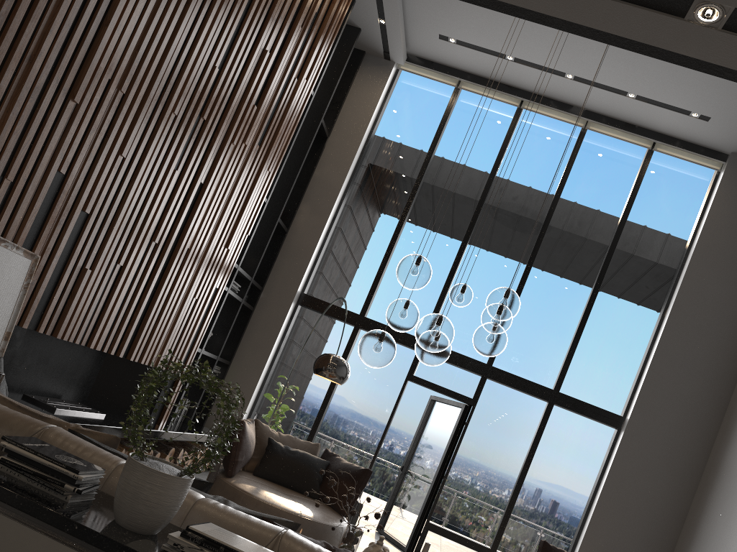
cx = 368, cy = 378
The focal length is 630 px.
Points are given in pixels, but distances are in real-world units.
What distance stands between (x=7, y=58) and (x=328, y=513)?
401cm

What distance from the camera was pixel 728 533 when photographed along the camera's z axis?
6.03 m

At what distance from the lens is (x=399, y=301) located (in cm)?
439

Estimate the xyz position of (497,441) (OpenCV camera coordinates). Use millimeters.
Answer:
(1584, 776, 7723)

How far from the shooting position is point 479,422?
7775 millimetres

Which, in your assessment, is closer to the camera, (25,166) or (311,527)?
(25,166)

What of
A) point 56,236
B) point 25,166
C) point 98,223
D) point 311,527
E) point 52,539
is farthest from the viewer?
point 311,527

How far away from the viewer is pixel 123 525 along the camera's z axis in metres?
1.92

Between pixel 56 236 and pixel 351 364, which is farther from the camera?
pixel 351 364

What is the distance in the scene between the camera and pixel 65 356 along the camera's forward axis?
523cm

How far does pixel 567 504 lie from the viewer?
7.54 metres

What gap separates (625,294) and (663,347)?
0.83m

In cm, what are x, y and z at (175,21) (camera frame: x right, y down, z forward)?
(-128, -238, 419)

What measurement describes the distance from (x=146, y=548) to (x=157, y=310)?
3.94m

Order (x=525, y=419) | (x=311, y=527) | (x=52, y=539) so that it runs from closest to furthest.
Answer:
(x=52, y=539) → (x=311, y=527) → (x=525, y=419)

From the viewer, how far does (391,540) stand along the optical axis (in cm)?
801

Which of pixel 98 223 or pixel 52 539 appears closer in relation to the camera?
pixel 52 539

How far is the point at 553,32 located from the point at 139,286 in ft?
17.0

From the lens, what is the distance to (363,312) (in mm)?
8003

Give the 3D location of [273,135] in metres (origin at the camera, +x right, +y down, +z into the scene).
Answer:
(-0.94, -2.42, 6.27)

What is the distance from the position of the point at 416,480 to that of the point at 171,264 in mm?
4284

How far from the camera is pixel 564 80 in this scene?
7519 mm

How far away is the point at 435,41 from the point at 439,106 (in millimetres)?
795
